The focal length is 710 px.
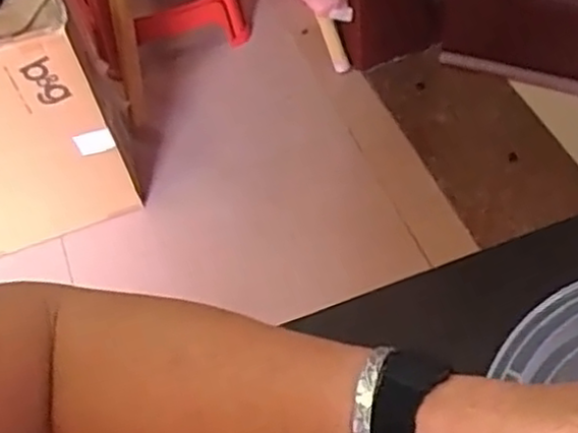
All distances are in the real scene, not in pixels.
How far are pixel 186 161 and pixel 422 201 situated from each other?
0.48 m

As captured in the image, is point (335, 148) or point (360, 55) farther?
point (360, 55)

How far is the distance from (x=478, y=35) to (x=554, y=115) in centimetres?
25.0

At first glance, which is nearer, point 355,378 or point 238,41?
point 355,378

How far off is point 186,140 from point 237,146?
111 mm

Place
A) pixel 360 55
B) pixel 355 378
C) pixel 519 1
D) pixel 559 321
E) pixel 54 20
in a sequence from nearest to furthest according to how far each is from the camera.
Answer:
pixel 355 378
pixel 559 321
pixel 54 20
pixel 519 1
pixel 360 55

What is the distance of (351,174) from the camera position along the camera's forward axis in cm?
132.2

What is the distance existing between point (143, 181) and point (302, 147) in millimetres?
328

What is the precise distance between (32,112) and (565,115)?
101.6 cm

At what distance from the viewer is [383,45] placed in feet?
5.21

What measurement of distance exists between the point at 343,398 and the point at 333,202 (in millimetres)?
1016

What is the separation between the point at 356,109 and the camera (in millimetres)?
1431

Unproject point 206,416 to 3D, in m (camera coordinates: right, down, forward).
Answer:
(-0.035, 0.087, 0.320)

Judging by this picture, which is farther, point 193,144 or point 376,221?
point 193,144

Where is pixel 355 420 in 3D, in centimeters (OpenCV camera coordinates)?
(2.9, 8.6, 30.3)

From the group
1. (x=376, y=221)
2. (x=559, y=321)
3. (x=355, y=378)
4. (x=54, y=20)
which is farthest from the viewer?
(x=376, y=221)

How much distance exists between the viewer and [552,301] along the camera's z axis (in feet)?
1.26

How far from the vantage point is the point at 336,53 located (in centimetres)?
155.9

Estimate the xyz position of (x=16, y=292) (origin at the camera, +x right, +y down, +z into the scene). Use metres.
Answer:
(-0.133, 0.037, 0.369)

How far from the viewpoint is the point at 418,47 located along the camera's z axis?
5.222 feet

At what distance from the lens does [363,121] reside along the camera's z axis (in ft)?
4.63

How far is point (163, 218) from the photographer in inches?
53.69

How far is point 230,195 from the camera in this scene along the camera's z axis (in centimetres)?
136.8
